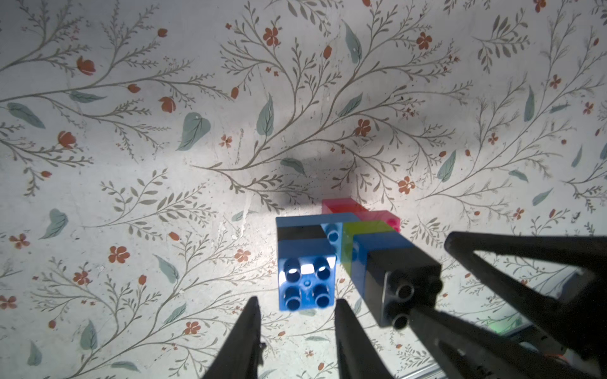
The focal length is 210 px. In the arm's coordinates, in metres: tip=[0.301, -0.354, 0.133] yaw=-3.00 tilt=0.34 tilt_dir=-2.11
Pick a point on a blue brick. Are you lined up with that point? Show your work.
Blue brick: at (306, 257)
Spot straight below the gripper: (296, 285)
Offset right in the image ≈ 0.006 m
Offset up in the image ≈ 0.013 m
Image right, in the arm's axes = (cos(yaw), sin(yaw)) = (cos(-3.00), sin(-3.00)) = (-0.990, -0.141)
Image up, in the arm's axes = (-sin(yaw), cos(yaw)) = (0.141, -0.990)
Move = offset right × image right + offset up × image up = 0.006 × (-0.990, -0.141) + 0.013 × (0.141, -0.990) = (-0.004, -0.014) m
Goal = tip + move = (0.301, -0.354) + (-0.004, -0.014) = (0.297, -0.368) m
Distance to move = √((-0.004)² + (-0.014)²) = 0.015 m
Lined up (within 0.02 m)? 0.015 < 0.02, so yes
